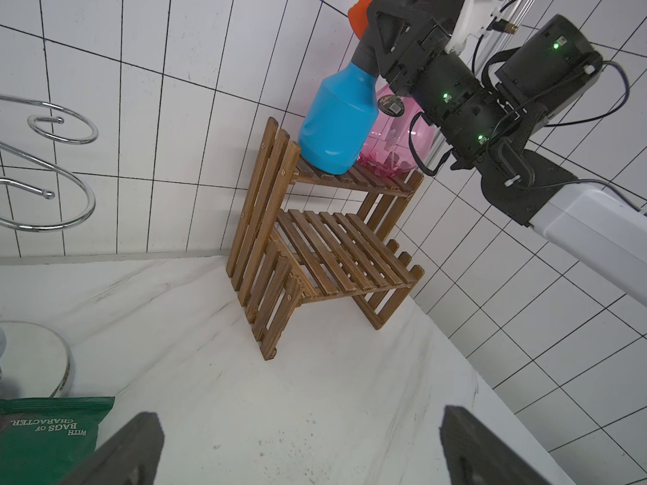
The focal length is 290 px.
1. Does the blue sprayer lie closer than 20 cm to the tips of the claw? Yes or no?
No.
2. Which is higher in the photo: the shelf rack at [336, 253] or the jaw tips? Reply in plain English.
The shelf rack at [336, 253] is higher in the photo.
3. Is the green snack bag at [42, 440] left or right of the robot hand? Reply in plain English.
That's left.
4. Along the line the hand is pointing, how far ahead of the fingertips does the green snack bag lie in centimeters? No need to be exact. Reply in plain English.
10 cm in the pointing direction.
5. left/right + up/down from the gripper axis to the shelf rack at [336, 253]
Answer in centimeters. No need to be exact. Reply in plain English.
Move the gripper 8 cm to the right and 13 cm down.
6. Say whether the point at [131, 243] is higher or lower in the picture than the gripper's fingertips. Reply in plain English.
In the picture, the point at [131, 243] appears higher than the gripper's fingertips.
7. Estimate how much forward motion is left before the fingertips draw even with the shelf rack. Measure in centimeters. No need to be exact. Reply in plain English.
Around 39 cm to go.
